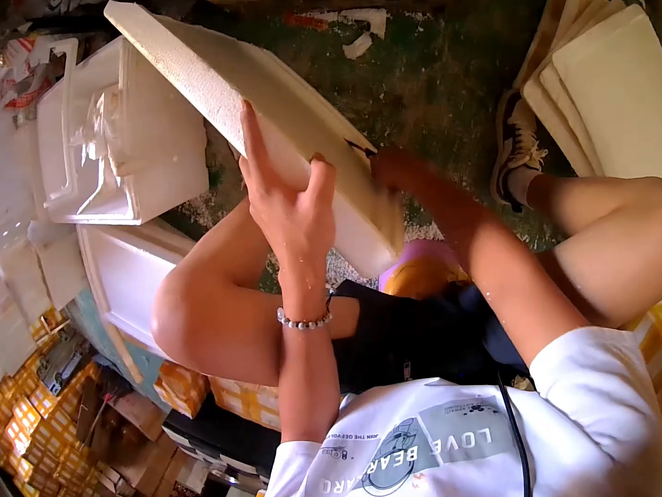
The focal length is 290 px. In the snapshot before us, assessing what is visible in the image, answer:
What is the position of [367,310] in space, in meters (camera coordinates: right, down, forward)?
(0.070, 0.121, 0.541)

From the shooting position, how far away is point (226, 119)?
261 millimetres

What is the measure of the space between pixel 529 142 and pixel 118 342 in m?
1.589

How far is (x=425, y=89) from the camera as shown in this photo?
0.561m

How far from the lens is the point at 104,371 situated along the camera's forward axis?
173.9 centimetres

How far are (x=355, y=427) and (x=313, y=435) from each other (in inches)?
2.18

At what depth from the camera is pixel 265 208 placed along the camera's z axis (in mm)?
269

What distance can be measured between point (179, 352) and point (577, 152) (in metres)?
0.782

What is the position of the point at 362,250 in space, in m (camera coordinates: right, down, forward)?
(0.033, 0.002, 0.293)

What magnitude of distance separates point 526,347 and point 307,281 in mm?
234

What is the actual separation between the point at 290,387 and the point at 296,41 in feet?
2.402

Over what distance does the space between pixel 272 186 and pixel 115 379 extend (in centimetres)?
266.5

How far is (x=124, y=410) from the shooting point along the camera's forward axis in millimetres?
1756

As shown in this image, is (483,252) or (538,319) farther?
(483,252)

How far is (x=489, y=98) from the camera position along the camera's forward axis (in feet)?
1.750

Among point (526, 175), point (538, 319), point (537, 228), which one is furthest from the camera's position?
point (537, 228)

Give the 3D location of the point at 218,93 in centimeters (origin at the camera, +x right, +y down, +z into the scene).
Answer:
(-11.8, -16.0, 24.8)

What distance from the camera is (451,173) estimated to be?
0.641m

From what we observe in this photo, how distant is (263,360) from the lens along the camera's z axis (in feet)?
1.124

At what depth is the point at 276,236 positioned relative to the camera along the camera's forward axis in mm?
279

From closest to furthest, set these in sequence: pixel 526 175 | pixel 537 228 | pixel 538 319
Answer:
1. pixel 538 319
2. pixel 526 175
3. pixel 537 228

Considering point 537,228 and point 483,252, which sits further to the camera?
point 537,228
